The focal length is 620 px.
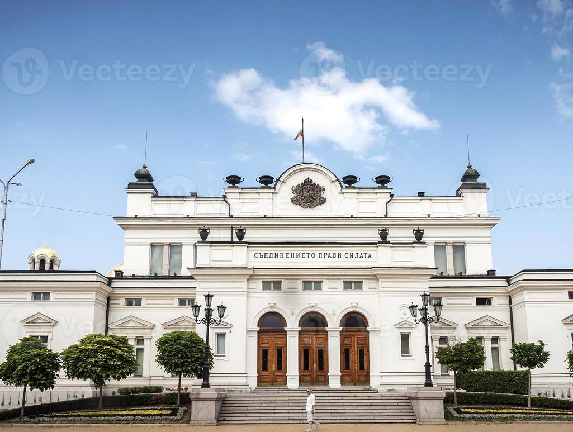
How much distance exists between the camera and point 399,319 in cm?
3635

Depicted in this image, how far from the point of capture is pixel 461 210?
1923 inches

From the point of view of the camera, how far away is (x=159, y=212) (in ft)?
163

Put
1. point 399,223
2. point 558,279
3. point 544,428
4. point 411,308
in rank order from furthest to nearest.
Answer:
1. point 399,223
2. point 558,279
3. point 411,308
4. point 544,428

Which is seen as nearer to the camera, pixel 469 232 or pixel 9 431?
pixel 9 431

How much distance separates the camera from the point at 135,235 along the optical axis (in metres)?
49.1

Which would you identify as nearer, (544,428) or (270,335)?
(544,428)

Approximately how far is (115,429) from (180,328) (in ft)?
53.8

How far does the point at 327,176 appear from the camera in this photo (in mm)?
48691

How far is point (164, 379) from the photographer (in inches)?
1660

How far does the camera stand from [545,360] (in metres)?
34.5

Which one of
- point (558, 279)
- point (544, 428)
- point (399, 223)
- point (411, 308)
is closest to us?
point (544, 428)

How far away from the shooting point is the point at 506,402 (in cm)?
3197

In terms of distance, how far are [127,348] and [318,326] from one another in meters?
11.0

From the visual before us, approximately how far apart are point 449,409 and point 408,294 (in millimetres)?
8420

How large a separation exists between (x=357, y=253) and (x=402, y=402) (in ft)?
33.4

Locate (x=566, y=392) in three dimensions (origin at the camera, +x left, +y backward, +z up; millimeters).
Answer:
(-17825, -38546, -11255)

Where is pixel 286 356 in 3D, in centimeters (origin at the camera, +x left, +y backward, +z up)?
(-1, -3655, -834)

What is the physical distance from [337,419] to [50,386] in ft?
48.7

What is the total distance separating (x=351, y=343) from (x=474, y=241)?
54.7 feet

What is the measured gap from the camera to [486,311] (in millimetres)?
42603

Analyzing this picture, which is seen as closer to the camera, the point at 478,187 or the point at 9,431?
the point at 9,431

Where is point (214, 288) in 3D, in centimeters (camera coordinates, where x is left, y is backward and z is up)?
(431, -3722, -436)
